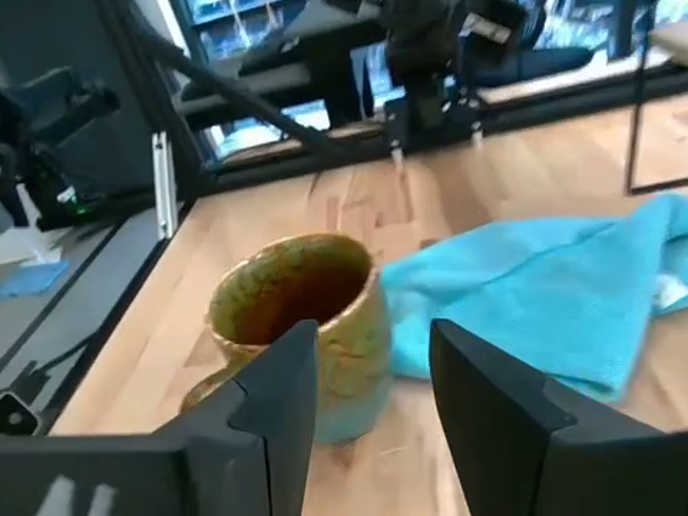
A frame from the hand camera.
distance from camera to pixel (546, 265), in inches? I'd say 14.2 in.
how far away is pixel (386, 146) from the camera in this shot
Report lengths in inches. The camera is 26.4 in from pixel (386, 146).
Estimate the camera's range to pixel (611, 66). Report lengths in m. Its depth is about 0.703 m.
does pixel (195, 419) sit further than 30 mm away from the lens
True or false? true
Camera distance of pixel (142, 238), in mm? Depth: 662 mm.
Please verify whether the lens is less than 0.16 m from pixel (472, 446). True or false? true
